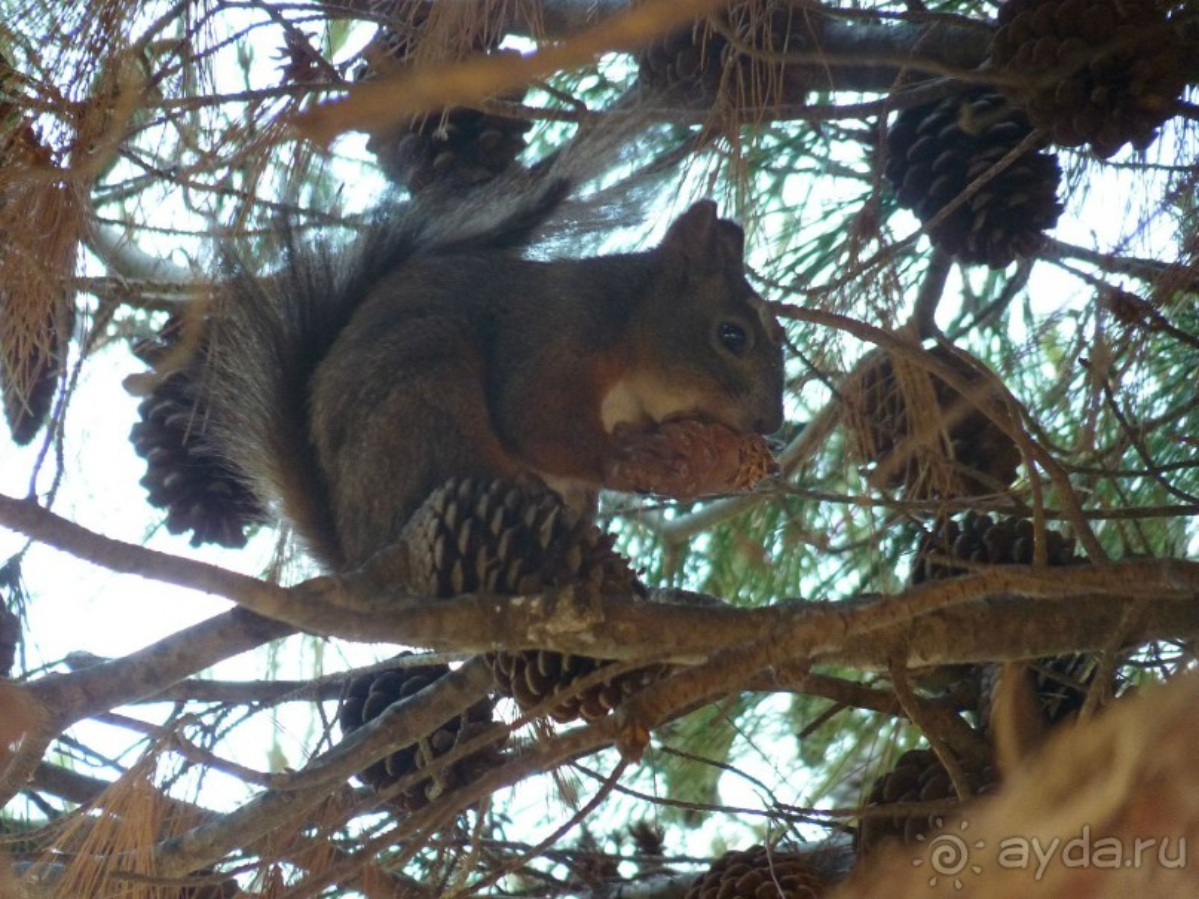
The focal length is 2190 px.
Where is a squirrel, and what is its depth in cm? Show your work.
Pixel: (471, 363)
Endpoints: (199, 407), (770, 314)
Size in the image = sqrt((770 - 199)^2 + (407 - 314)^2) = 579 px
Actual size: about 19.0 cm
Depth = focal length * actual size / size in the image = 2190 * 19.0 / 579 = 71.9 cm
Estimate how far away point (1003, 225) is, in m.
0.64
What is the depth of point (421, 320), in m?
0.70
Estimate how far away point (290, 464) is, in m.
0.70
